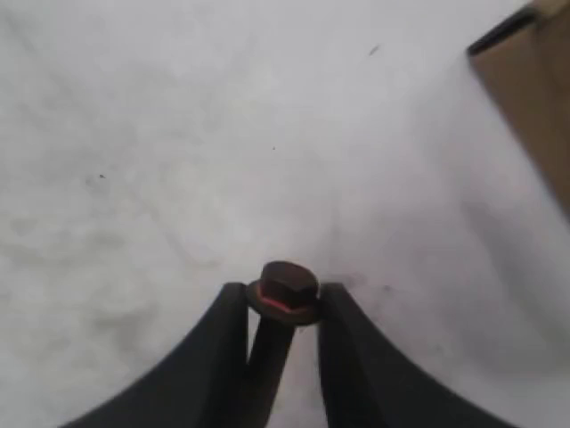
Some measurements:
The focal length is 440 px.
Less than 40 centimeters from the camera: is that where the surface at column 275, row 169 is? yep
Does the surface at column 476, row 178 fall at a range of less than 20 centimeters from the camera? yep
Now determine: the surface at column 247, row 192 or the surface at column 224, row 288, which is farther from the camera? the surface at column 247, row 192
